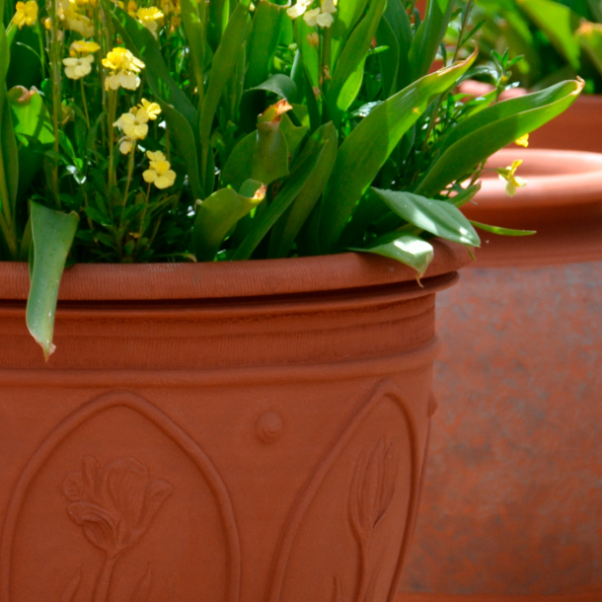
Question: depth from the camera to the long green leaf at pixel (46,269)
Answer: 1.513 m

